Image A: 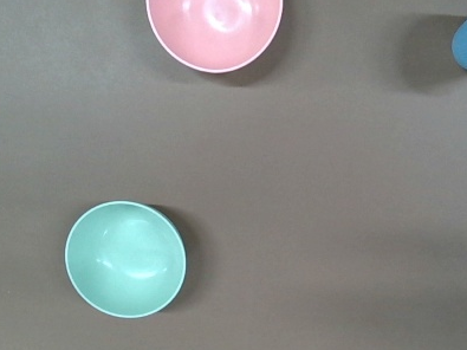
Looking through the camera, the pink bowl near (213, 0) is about 48.9 centimeters away.
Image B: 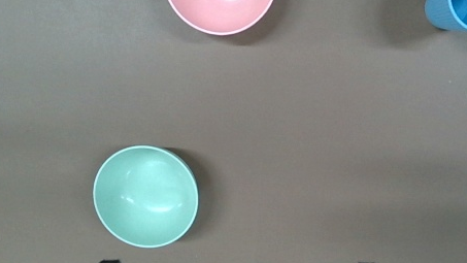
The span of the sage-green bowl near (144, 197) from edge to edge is 13.6 centimeters.
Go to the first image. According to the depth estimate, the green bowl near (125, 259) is 55.7 centimeters from the camera.
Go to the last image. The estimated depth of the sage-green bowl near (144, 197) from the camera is 55.6 centimeters.
